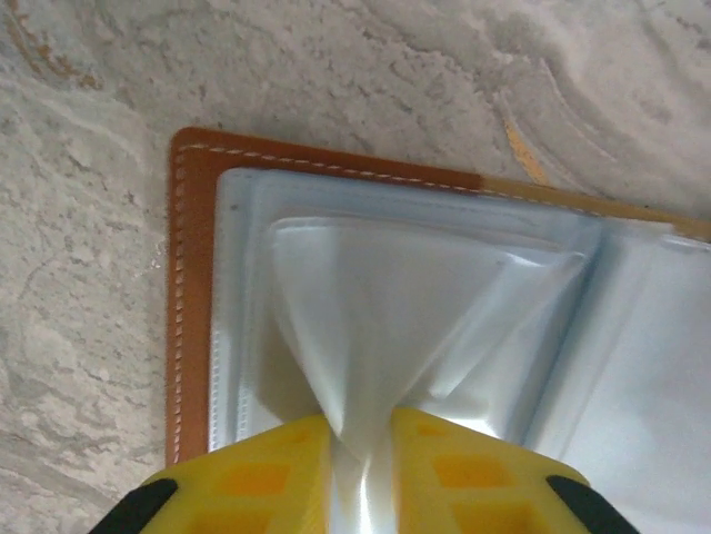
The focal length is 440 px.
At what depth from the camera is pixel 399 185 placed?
0.278ft

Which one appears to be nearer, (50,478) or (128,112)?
(128,112)

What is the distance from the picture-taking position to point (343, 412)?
0.306 ft

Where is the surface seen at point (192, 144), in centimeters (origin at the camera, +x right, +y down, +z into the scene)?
(-3.2, -2.4, 8.4)

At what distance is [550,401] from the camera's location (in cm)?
9.8

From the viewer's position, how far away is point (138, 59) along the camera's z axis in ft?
0.260

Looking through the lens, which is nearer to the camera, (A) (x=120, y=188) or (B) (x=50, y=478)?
(A) (x=120, y=188)

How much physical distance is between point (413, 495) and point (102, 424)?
88 millimetres

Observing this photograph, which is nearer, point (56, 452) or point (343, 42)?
point (343, 42)

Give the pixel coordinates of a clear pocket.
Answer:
(422, 300)

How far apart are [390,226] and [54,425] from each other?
10.1 centimetres

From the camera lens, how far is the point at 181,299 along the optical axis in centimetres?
9.6

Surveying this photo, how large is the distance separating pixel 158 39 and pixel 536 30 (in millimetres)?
67

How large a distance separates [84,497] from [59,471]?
0.011 meters

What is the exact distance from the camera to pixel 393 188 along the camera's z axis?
0.277ft

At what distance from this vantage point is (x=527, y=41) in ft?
0.250

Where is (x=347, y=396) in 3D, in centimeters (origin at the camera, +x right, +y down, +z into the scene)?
(-0.2, 2.8, 9.3)

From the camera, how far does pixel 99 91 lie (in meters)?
0.081
